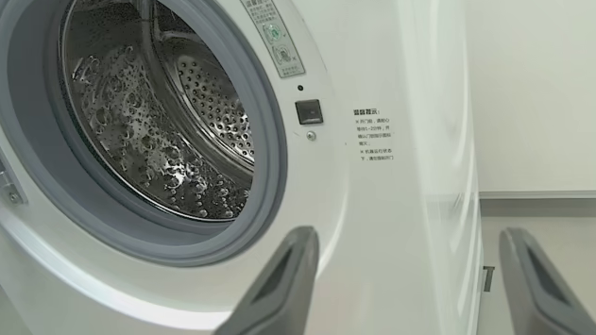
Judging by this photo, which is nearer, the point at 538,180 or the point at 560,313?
the point at 560,313

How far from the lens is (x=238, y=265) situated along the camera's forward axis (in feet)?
1.65

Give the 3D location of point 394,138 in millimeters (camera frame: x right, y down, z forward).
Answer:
(73, -22, 355)

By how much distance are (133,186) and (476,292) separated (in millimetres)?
502

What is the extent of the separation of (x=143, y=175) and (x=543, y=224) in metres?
0.79

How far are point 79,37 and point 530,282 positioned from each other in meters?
0.55

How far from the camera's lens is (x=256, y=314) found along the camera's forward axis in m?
0.08

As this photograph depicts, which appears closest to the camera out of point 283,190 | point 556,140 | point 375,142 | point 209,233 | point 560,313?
point 560,313

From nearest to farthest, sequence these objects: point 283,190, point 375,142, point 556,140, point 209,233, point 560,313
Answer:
point 560,313
point 375,142
point 283,190
point 209,233
point 556,140

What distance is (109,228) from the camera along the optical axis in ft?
1.81

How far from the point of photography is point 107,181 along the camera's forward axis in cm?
58.6

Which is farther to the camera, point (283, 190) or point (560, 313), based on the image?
point (283, 190)

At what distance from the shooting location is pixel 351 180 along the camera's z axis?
1.260 feet

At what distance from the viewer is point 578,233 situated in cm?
87.3

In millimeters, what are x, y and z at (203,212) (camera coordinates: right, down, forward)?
(-112, 56, 592)

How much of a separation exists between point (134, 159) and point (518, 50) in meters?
0.67

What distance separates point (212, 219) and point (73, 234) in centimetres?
15.1

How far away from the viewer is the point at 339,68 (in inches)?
13.75

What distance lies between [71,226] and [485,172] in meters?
0.75

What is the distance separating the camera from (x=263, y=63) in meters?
0.39

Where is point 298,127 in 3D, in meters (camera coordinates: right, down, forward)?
(0.000, -0.032, 0.403)

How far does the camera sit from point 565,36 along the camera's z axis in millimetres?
779

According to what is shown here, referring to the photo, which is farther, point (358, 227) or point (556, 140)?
point (556, 140)
